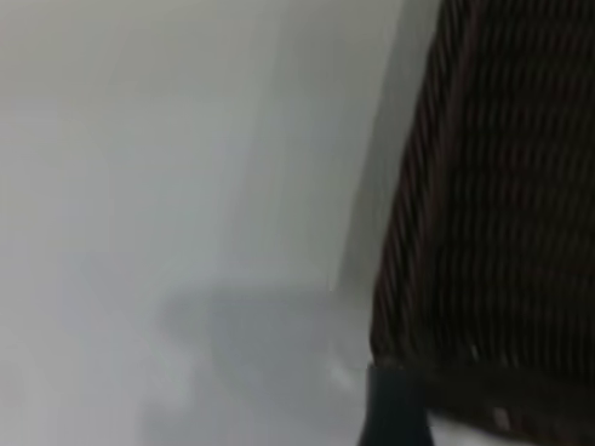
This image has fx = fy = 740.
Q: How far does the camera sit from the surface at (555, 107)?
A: I'd say 399mm.
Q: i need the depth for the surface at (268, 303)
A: 396mm from the camera.
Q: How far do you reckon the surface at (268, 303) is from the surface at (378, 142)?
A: They're about 108mm apart.
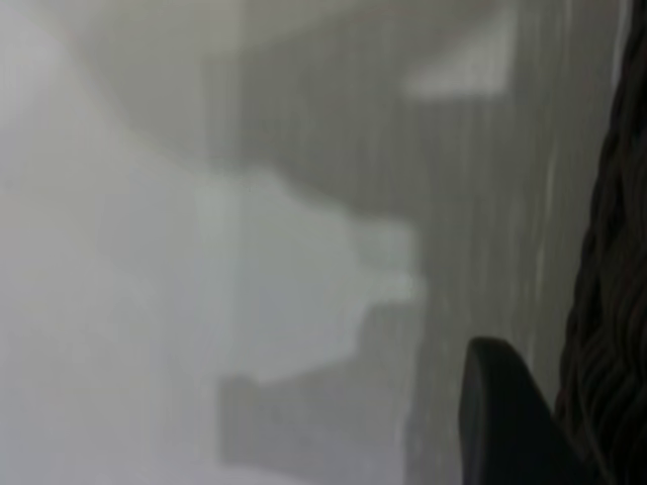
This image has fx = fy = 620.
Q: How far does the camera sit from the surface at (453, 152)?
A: I'd say 169mm.
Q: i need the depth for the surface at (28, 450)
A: 191mm from the camera.
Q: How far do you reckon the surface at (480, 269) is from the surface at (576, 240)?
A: They're about 26mm apart.
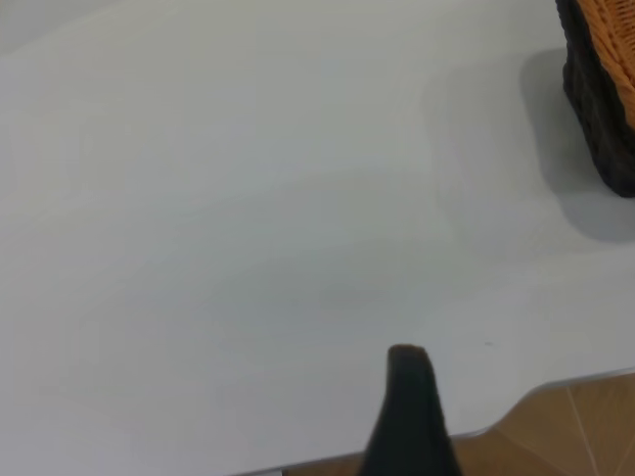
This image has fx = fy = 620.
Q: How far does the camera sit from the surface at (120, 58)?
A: I'd say 628mm.
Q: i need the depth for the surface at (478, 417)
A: 450mm from the camera.
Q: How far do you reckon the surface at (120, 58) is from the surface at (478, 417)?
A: They're about 471mm apart.
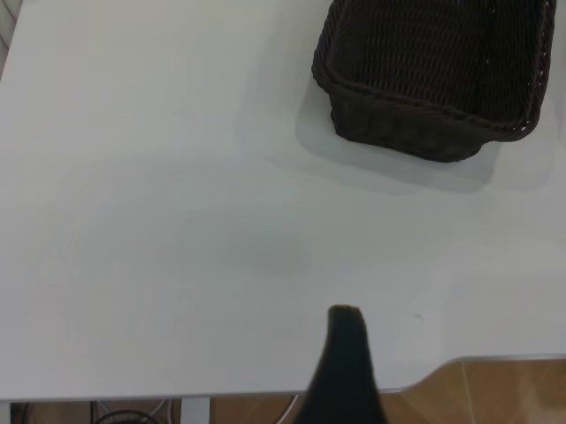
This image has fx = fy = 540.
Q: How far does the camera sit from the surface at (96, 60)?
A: I'd say 587mm.
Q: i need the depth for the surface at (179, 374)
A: 450mm from the camera.
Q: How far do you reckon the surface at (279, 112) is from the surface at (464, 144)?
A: They're about 190mm apart.
